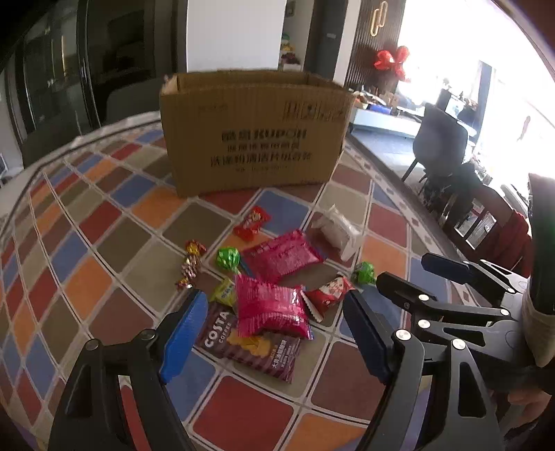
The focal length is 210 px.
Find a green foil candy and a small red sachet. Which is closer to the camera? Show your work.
Green foil candy: pixel (228, 257), depth ≈ 20.3 cm
Small red sachet: pixel (266, 306), depth ≈ 16.4 cm
Comparison: 16.4 < 20.3
Closer: small red sachet
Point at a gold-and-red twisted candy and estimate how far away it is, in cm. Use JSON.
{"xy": [195, 249], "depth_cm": 21.7}
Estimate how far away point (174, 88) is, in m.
0.225
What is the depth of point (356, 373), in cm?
15.7
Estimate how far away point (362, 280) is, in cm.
20.6
